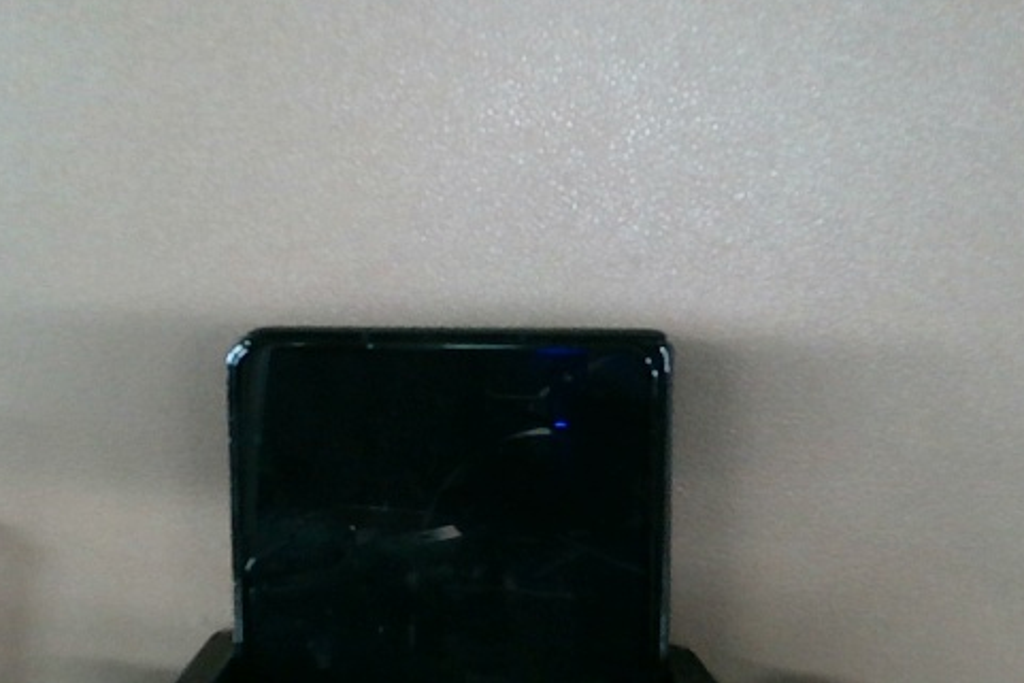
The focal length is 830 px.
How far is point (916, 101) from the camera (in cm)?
12.9
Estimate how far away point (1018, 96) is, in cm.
12.8
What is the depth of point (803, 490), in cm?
13.7
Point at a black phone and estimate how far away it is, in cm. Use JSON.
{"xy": [452, 492], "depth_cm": 12.9}
